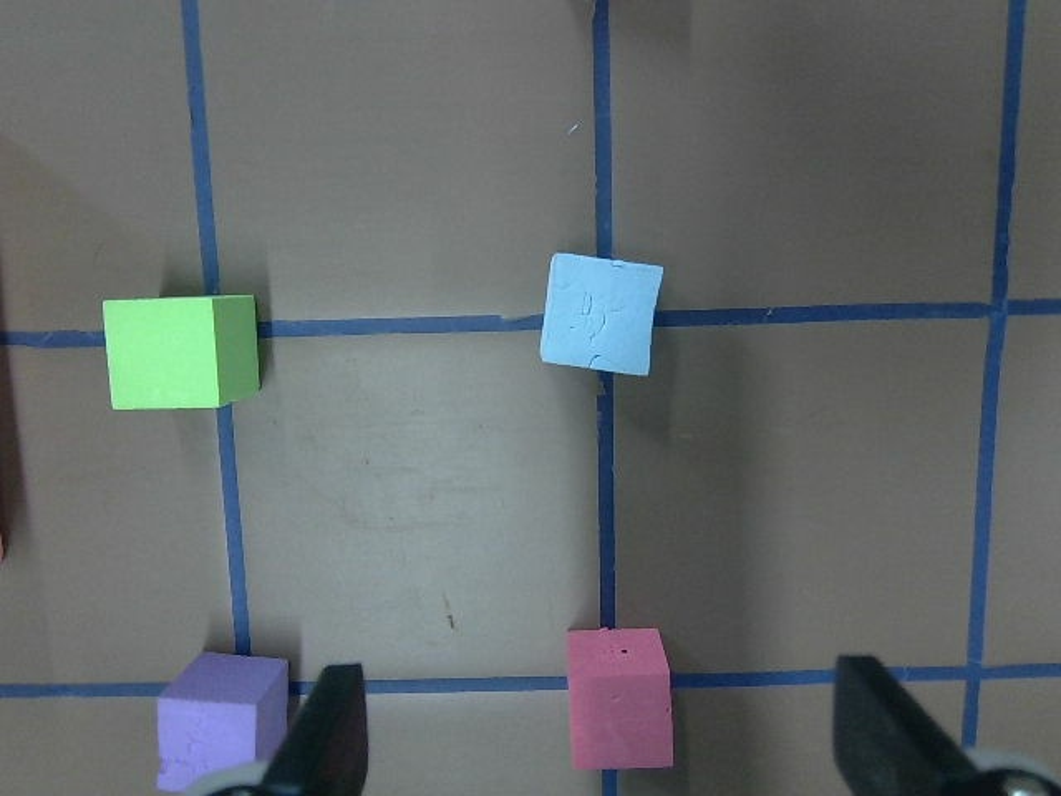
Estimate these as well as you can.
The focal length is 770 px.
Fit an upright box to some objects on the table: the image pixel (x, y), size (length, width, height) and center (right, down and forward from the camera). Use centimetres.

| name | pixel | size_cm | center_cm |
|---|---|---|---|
| green cube | [184, 352] | [6.5, 5.9, 6.2] | [-19.6, -2.8, 44.8] |
| pink cube | [619, 680] | [6.8, 5.8, 5.5] | [5.3, 18.3, 47.8] |

